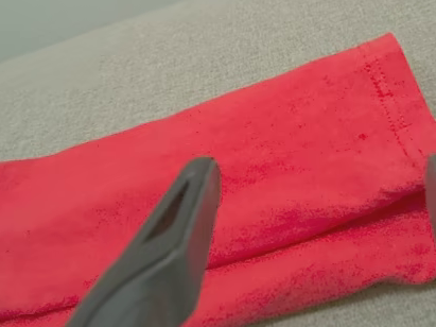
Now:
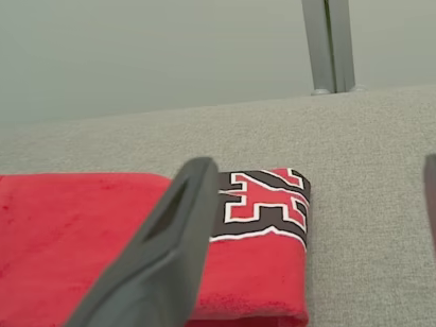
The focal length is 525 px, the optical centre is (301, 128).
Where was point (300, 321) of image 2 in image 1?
hidden
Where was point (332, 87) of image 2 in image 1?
out of view
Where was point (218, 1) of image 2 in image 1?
out of view
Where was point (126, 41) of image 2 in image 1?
out of view
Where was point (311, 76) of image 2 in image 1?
out of view
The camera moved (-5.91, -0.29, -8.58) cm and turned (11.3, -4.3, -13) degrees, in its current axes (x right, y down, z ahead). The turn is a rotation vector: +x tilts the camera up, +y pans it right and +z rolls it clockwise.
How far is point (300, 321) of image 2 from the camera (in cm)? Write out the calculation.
In image 1: hidden, so can't triangulate
Depth ≈ 25.5 cm
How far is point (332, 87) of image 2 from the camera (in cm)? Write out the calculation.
In image 1: out of view, so can't triangulate
Depth ≈ 90.5 cm
